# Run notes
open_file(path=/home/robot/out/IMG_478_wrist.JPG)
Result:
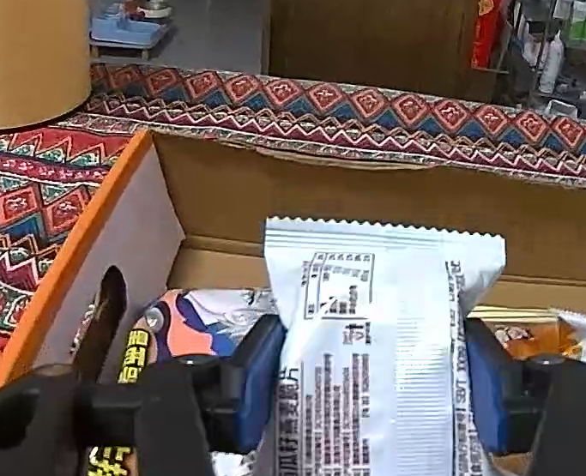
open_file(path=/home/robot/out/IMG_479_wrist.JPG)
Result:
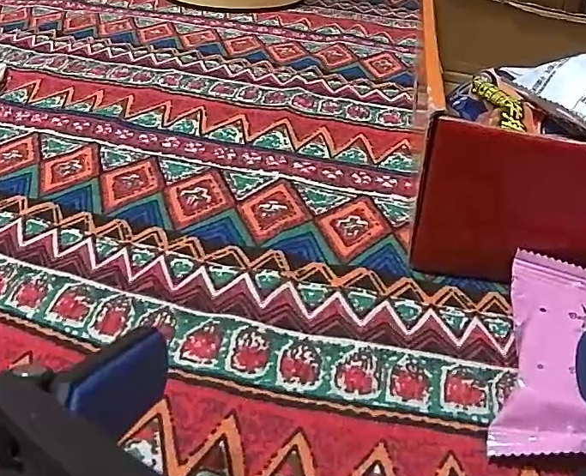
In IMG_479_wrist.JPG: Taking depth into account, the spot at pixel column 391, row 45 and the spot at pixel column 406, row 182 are 0.214 m apart.
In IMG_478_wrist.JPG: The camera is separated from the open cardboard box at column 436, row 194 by 0.324 m.
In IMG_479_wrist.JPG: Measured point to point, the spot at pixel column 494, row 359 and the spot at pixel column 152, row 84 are 0.278 m apart.
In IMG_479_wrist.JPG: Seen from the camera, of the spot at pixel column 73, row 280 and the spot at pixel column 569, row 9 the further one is the spot at pixel column 569, row 9.
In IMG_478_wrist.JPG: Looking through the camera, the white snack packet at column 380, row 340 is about 0.137 m away.
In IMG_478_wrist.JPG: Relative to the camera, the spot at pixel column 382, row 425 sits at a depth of 0.128 m.
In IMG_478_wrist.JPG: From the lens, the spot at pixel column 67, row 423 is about 0.086 m away.
